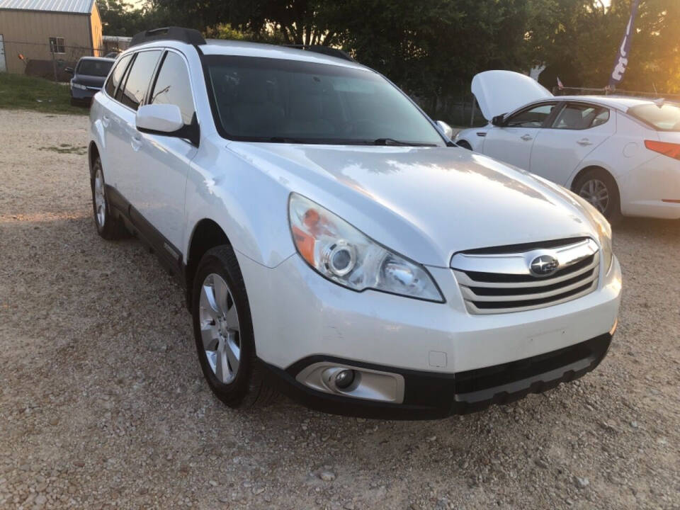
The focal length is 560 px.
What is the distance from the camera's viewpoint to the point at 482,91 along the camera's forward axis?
8.02 metres

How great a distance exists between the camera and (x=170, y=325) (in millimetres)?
3596

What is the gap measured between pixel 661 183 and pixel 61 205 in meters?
6.40

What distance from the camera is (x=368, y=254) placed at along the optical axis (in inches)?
81.4

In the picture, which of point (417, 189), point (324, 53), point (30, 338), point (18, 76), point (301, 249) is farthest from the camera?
point (18, 76)

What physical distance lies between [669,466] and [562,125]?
211 inches

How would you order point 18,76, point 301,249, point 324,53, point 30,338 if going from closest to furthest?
point 301,249 < point 30,338 < point 324,53 < point 18,76

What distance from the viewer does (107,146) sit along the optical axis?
4.58 m

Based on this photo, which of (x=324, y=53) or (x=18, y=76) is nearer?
(x=324, y=53)

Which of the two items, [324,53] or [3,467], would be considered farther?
[324,53]

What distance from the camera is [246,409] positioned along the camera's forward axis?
261 cm

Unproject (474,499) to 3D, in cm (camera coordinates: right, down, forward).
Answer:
(54, 97, 224)

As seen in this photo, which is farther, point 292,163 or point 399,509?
point 292,163

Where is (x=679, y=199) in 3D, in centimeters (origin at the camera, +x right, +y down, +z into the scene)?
(345, -56, 569)

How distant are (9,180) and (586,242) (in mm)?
7278

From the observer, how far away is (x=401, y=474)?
236 cm

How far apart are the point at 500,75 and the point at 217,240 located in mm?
6696

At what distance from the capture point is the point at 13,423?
8.28 feet

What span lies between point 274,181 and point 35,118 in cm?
1501

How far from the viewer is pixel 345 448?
252 centimetres

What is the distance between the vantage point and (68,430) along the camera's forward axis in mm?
2498

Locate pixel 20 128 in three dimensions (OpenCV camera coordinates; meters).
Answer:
(-7.17, -2.83, 12.56)

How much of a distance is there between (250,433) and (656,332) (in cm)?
290
